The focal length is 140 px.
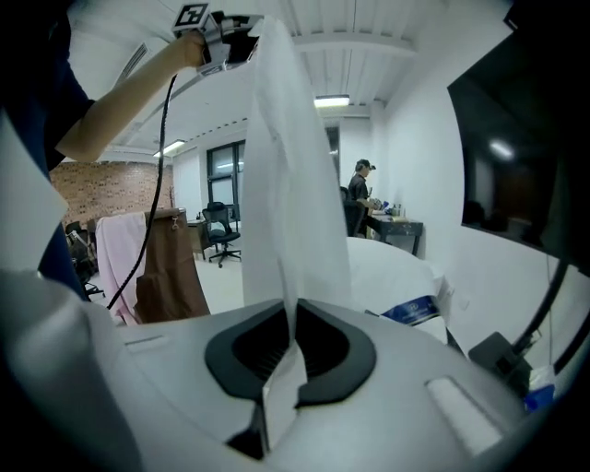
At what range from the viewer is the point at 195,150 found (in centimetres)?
292.0

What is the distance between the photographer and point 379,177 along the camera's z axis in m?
2.104

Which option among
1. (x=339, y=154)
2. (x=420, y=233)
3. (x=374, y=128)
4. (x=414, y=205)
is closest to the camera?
(x=420, y=233)

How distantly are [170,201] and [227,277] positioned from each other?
3.420 m

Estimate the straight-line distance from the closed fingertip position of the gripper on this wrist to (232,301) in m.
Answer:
1.724

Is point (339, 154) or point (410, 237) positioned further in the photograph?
point (339, 154)

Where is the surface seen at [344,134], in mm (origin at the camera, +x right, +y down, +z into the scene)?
(928, -1889, 2299)

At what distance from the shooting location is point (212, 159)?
10.682ft

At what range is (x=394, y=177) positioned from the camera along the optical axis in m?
1.851

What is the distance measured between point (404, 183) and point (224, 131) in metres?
3.711

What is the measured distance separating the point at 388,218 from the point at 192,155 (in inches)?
183.35

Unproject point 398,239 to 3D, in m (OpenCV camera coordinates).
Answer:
(1.395, 0.112, 1.644)

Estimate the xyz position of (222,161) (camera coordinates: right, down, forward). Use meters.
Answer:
(-1.969, -1.845, 3.210)

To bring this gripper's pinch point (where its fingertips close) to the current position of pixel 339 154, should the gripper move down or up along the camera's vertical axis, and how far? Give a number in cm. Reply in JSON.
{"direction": "up", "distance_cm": 160.8}

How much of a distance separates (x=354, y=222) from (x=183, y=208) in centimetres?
111.3

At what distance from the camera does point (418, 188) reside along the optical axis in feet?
4.135

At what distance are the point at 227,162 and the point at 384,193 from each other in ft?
12.096

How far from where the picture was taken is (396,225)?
50.32 inches

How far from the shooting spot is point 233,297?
1517 millimetres

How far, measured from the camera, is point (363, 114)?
2.018 metres

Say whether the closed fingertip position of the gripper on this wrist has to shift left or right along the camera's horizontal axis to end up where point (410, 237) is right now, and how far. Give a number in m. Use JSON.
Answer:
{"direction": "right", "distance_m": 1.374}

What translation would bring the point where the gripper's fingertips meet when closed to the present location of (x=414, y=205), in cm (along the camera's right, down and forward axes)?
(144.7, -37.0, 127.5)

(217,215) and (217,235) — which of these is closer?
(217,235)

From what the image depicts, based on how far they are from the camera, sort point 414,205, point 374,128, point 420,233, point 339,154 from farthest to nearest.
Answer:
1. point 339,154
2. point 374,128
3. point 414,205
4. point 420,233

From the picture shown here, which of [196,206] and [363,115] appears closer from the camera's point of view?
[363,115]

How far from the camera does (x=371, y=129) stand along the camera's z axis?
6.942 ft

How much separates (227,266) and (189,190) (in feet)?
9.043
